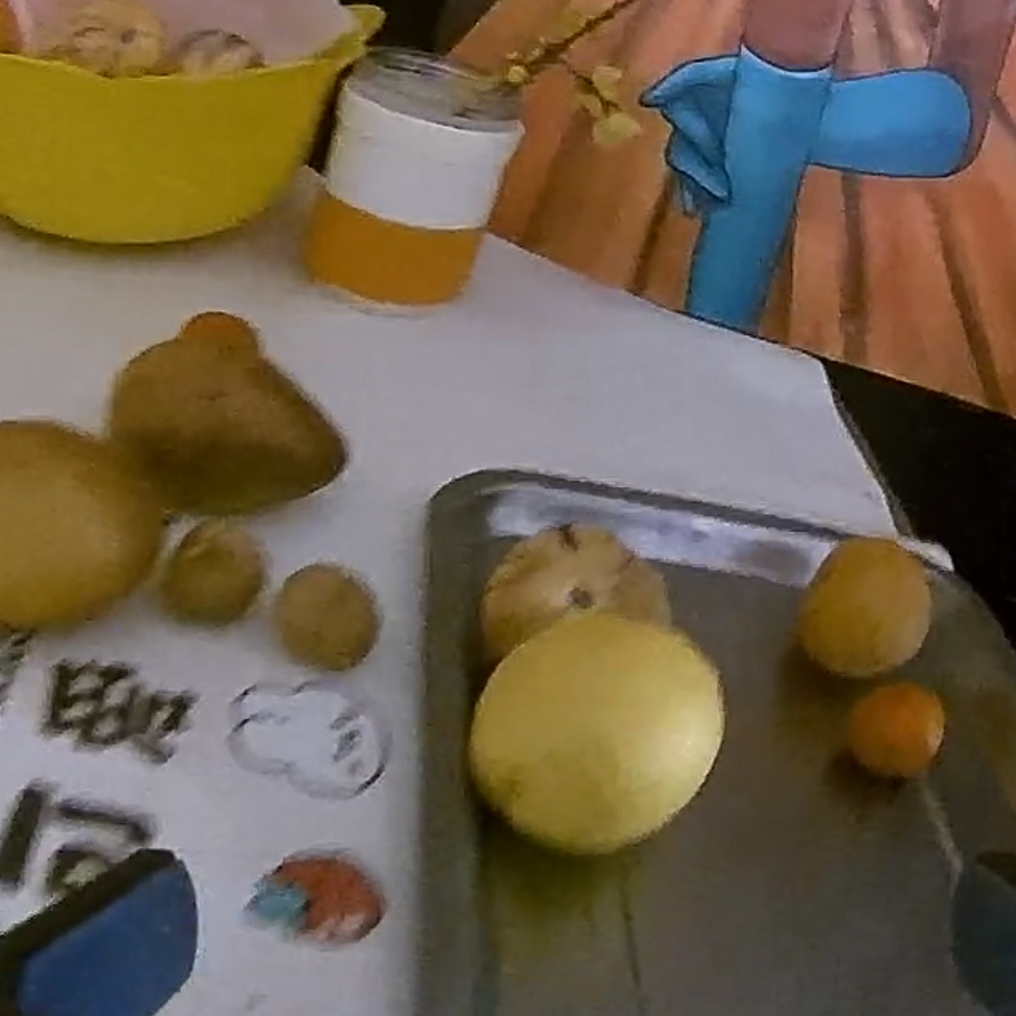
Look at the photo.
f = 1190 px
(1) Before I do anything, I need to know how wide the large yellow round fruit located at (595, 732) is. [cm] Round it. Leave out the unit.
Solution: 6
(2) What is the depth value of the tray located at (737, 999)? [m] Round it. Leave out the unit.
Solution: 0.26
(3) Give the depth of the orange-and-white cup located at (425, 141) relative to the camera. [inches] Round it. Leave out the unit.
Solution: 19
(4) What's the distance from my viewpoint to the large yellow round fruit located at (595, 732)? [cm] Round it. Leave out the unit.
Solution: 27
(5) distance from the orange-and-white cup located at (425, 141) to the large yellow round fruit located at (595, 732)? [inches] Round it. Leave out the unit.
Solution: 12
